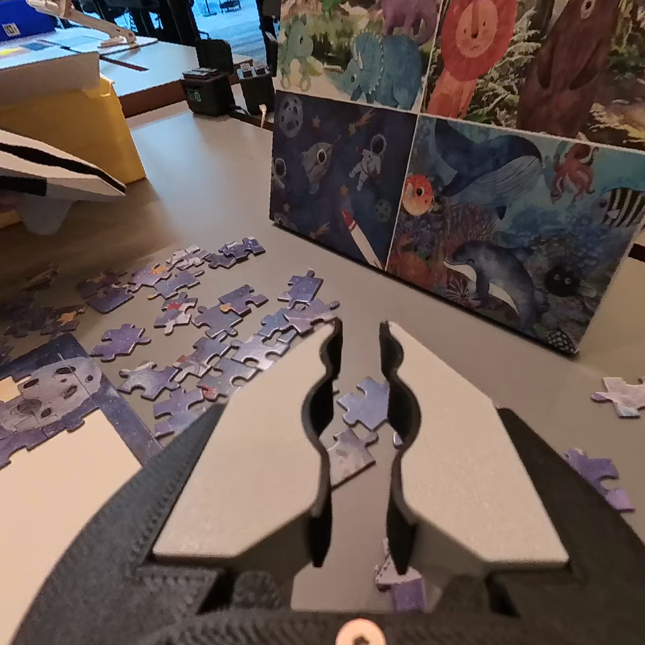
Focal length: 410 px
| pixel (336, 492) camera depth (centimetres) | 20 |
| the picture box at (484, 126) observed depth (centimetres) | 25 |
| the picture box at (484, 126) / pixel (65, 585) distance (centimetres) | 28 |
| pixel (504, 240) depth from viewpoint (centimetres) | 26 |
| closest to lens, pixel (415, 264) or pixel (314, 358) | pixel (314, 358) |
